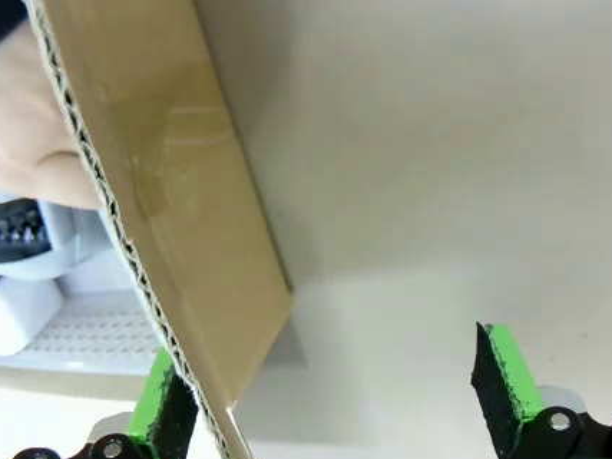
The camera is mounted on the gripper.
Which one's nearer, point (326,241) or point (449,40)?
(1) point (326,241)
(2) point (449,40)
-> 2
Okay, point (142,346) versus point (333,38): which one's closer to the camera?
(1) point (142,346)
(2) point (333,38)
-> 2
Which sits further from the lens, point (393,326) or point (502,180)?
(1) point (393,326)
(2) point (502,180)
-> 1
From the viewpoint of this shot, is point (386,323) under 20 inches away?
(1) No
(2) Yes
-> 2
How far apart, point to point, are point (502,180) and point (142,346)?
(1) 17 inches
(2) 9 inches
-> 2
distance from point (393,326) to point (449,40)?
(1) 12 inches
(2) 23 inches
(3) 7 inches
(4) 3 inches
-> 3
